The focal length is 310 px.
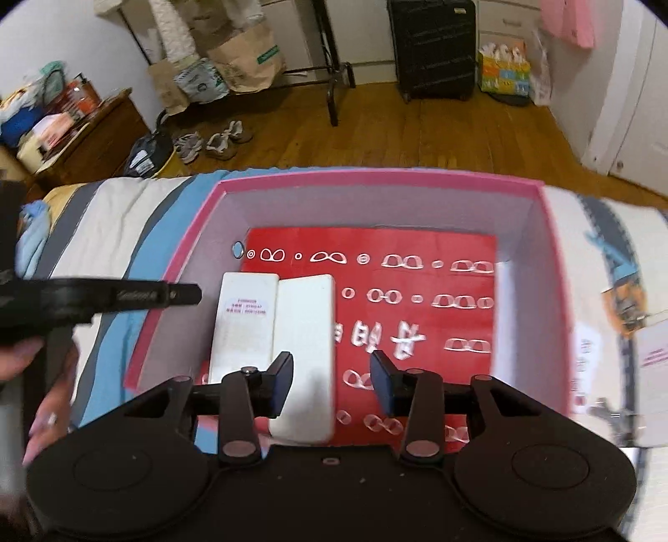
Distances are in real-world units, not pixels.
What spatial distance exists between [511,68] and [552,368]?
155.2cm

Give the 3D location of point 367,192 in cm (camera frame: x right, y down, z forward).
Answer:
(3.0, -7.8, 24.6)

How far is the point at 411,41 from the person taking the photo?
93.9 centimetres

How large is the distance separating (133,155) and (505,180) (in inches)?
44.60

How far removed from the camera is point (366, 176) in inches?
9.14

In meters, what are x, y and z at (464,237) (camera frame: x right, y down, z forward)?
(0.117, -0.044, 0.251)

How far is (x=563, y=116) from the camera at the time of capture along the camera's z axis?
0.939m

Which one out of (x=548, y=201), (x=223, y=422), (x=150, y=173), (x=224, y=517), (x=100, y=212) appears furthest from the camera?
(x=150, y=173)

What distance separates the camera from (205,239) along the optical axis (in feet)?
0.867

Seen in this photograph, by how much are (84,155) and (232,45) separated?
2.485ft

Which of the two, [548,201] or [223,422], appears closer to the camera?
[223,422]

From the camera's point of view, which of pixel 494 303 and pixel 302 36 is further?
pixel 302 36

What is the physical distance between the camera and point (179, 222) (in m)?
0.418

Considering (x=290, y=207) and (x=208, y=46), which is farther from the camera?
(x=208, y=46)

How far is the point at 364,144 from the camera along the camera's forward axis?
1.097 m

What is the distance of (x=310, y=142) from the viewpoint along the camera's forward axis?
45.80 inches

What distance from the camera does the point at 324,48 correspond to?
1245 mm

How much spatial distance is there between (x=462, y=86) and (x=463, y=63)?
12.4 centimetres

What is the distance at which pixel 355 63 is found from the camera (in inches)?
48.80

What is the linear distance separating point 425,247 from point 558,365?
6.03 inches

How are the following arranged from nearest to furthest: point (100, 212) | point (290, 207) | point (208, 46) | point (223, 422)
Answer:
point (223, 422), point (290, 207), point (100, 212), point (208, 46)

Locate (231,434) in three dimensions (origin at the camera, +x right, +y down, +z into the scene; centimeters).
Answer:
(-2.2, 3.3, 6.1)

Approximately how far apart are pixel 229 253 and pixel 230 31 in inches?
56.96
